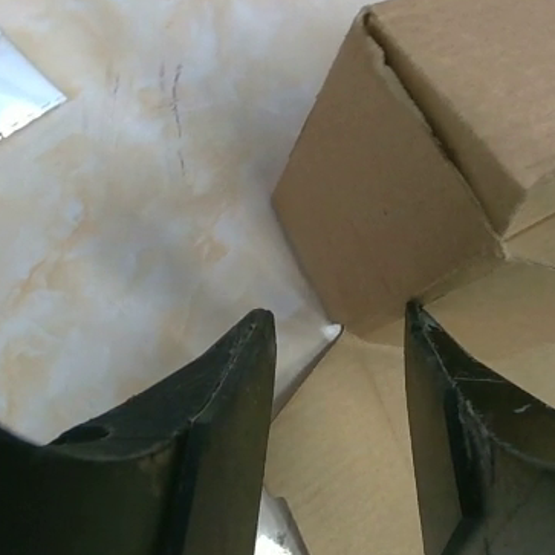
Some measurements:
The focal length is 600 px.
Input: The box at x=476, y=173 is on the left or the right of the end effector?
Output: right
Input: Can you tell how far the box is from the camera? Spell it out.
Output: ten centimetres
